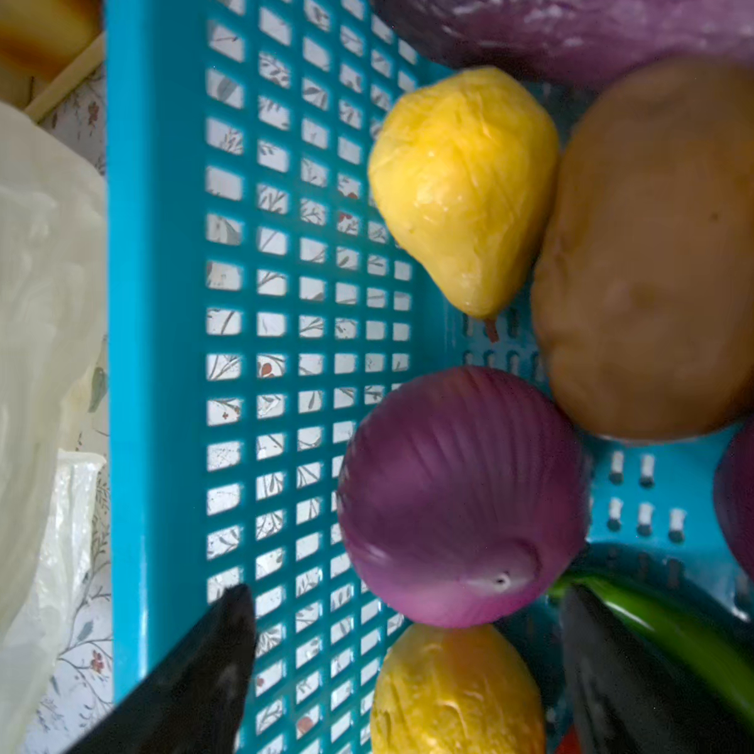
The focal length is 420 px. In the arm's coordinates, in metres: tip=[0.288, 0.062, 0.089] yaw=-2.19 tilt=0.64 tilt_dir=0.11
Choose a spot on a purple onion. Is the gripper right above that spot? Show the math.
Purple onion: at (464, 472)
Going straight down, the gripper lands at: (429, 583)
Offset right in the image ≈ 0.007 m
Offset up in the image ≈ 0.026 m
Image right, in the arm's axes = (cos(yaw), sin(yaw)) = (cos(-2.19), sin(-2.19)) = (-0.580, -0.814)
Image up, in the arm's axes = (-sin(yaw), cos(yaw)) = (0.814, -0.580)
Move = offset right · image right + offset up · image up = 0.007 · (-0.580, -0.814) + 0.026 · (0.814, -0.580) = (0.017, -0.021) m
Target = tip + move = (0.288, 0.062) + (0.017, -0.021) = (0.305, 0.041) m
Length of the move = √(0.017² + (-0.021)²) = 0.027 m
Lined up (within 0.02 m)? 0.027 ≥ 0.02, so no
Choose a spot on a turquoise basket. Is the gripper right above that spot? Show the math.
Turquoise basket: at (276, 312)
Going straight down, the gripper lands at: (429, 583)
Offset right in the image ≈ -0.044 m
Offset up in the image ≈ 0.065 m
Image right, in the arm's axes = (cos(yaw), sin(yaw)) = (cos(-2.19), sin(-2.19)) = (-0.580, -0.814)
Image up, in the arm's axes = (-sin(yaw), cos(yaw)) = (0.814, -0.580)
Move = offset right · image right + offset up · image up = -0.044 · (-0.580, -0.814) + 0.065 · (0.814, -0.580) = (0.078, -0.002) m
Target = tip + move = (0.288, 0.062) + (0.078, -0.002) = (0.366, 0.060) m
Length of the move = √(0.078² + (-0.002)²) = 0.078 m
Lined up (within 0.02 m)? 0.078 ≥ 0.02, so no
